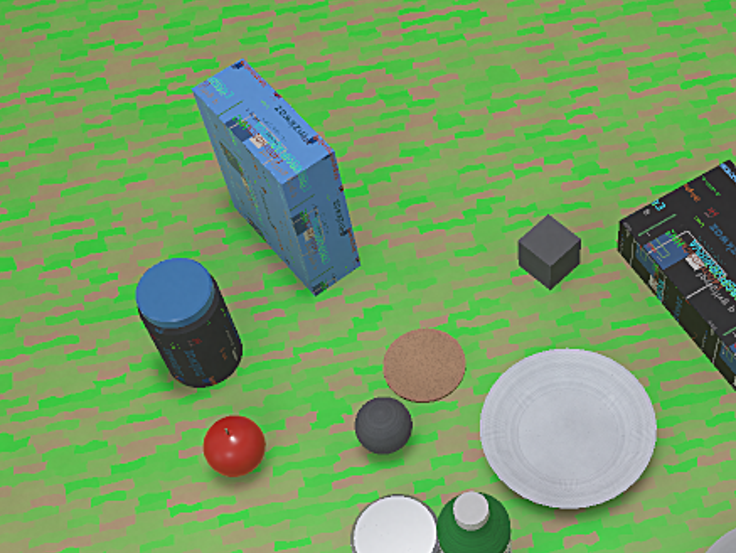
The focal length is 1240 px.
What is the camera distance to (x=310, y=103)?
150.2cm

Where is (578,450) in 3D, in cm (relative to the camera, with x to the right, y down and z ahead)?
(20.7, 17.2, 121.3)

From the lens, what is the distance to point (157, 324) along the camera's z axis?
1.208 meters

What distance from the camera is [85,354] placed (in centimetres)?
134.9

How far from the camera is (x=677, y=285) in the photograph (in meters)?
1.239

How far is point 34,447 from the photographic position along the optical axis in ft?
4.252

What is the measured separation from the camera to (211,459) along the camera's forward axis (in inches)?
47.93

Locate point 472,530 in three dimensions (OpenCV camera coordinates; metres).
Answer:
(0.089, 0.216, 1.055)

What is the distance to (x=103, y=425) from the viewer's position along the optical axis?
1300mm

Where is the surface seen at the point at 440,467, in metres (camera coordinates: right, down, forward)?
(0.071, 0.189, 1.227)

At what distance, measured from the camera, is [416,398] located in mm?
1267

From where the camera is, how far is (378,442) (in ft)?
3.950
